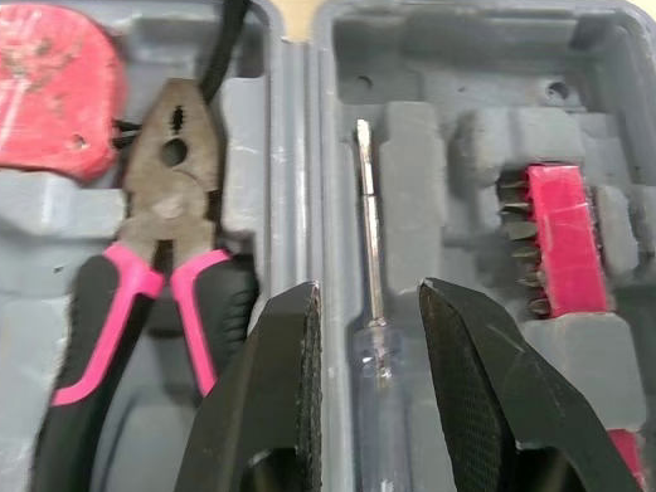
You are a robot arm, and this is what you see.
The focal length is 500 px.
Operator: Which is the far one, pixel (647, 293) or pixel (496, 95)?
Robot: Pixel (496, 95)
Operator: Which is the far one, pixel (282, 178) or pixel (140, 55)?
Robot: Pixel (140, 55)
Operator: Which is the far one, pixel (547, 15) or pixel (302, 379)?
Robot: Pixel (547, 15)
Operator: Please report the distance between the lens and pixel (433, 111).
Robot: Approximately 6.1 inches
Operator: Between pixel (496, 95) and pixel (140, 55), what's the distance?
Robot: Approximately 4.8 inches
